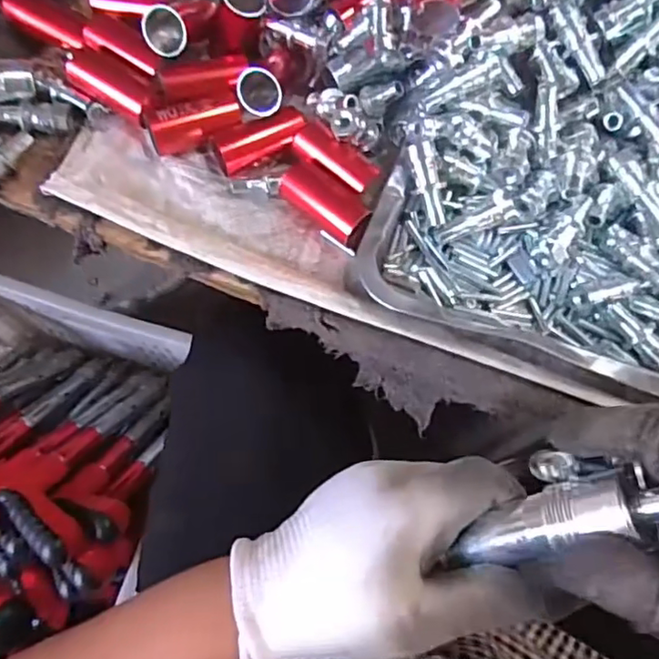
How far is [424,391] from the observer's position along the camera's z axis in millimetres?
397

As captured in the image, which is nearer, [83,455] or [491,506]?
[491,506]

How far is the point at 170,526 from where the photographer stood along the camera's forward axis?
0.456 meters

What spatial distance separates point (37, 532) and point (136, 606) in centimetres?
32.7

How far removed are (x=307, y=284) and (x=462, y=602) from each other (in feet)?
0.687

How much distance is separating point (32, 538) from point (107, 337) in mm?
292

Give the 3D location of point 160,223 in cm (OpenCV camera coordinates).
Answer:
(-11.0, -6.9, 38.4)

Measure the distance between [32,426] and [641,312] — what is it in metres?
0.681

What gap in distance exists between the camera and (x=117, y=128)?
41.5 centimetres

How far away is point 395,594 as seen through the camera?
0.764 feet

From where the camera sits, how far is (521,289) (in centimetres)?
38.4

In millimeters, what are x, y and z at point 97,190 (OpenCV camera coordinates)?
(-152, -91, 388)

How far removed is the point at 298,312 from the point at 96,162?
0.567 feet

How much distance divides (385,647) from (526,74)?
0.346 m

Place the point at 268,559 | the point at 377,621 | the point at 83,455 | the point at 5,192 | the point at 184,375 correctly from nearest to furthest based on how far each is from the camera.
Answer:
the point at 377,621, the point at 268,559, the point at 5,192, the point at 184,375, the point at 83,455

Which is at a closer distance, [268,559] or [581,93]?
[268,559]

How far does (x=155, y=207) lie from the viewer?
392mm

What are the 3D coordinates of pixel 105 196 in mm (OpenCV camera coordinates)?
(-146, -87, 386)

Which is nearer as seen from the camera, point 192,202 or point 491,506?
point 491,506

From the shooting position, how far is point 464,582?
0.239 m

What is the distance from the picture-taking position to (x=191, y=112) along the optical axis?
389 millimetres

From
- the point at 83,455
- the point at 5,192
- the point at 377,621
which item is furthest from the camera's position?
the point at 83,455

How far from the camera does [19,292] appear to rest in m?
0.733
